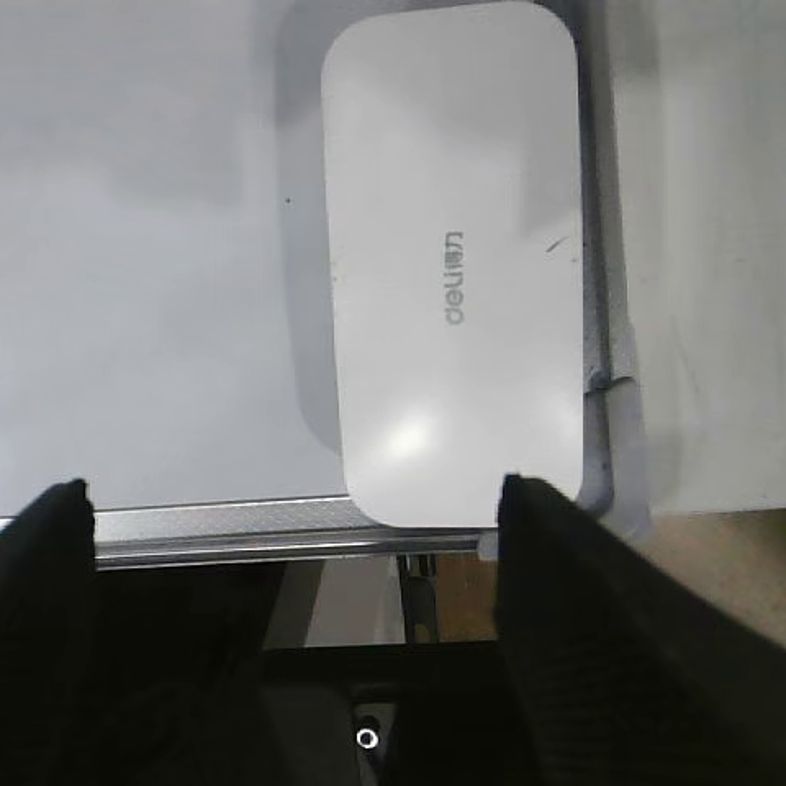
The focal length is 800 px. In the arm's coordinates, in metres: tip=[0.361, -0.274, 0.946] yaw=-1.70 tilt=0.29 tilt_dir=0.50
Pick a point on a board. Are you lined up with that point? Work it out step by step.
Board: at (100, 246)
Where the gripper would land: (344, 387)
Gap right in the image ≈ -0.081 m
Gap up in the image ≈ 0.035 m
Image right, in the arm's axes = (cos(yaw), sin(yaw)) = (cos(-1.70), sin(-1.70)) = (-0.129, -0.992)
Image up, in the arm's axes = (-sin(yaw), cos(yaw)) = (0.992, -0.129)
Move = gap right * image right + gap up * image up = -0.081 * (-0.129, -0.992) + 0.035 * (0.992, -0.129) = (0.045, 0.076) m
Target = tip + move = (0.361, -0.274) + (0.045, 0.076) = (0.406, -0.198) m
Distance to move = sqrt(0.045^2 + 0.076^2) = 0.088 m
Lined up (within 0.02 m)? 0.088 >= 0.02, so no
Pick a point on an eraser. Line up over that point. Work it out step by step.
Eraser: at (459, 264)
Where the gripper would land: (344, 387)
Gap right in the image ≈ 0.029 m
Gap up in the image ≈ 0.033 m
Image right, in the arm's axes = (cos(yaw), sin(yaw)) = (cos(-1.70), sin(-1.70)) = (-0.129, -0.992)
Image up, in the arm's axes = (-sin(yaw), cos(yaw)) = (0.992, -0.129)
Move = gap right * image right + gap up * image up = 0.029 * (-0.129, -0.992) + 0.033 * (0.992, -0.129) = (0.029, -0.033) m
Target = tip + move = (0.361, -0.274) + (0.029, -0.033) = (0.390, -0.307) m
Distance to move = sqrt(0.029^2 + (-0.033)^2) = 0.044 m
Lined up before moving (within 0.02 m)? 0.044 >= 0.02, so no
